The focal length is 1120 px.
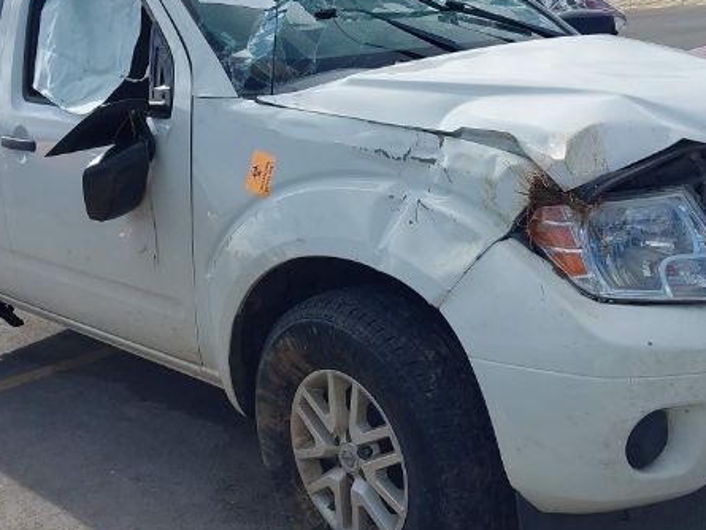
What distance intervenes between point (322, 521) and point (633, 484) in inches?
39.7

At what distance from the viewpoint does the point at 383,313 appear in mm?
2937

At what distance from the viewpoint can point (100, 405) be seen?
501 centimetres

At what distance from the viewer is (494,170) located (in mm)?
2696

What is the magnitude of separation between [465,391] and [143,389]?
2668 millimetres

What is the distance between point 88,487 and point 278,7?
6.19 feet

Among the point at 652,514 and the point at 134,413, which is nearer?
the point at 652,514

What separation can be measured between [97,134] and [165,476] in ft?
4.39

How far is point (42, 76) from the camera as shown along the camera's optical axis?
4.22 metres

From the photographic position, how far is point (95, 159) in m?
3.65

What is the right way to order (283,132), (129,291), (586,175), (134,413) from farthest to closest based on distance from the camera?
1. (134,413)
2. (129,291)
3. (283,132)
4. (586,175)

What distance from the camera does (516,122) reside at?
2770 mm

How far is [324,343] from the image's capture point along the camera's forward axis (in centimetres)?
303

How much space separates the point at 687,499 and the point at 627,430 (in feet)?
4.11

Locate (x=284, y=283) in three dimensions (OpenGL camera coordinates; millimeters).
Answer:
(-203, -55, -3359)

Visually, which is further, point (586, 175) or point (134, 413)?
point (134, 413)

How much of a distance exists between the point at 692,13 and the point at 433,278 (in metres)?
35.5

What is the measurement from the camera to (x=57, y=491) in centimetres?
414

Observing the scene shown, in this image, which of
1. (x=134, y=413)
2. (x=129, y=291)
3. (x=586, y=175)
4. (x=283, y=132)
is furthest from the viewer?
(x=134, y=413)

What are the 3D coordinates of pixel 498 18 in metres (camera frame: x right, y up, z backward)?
(0.55, 0.93, -4.22)

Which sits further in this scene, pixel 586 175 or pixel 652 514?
pixel 652 514

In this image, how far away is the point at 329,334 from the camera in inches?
118

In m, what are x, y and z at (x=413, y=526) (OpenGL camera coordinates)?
(0.16, -0.68, -2.90)
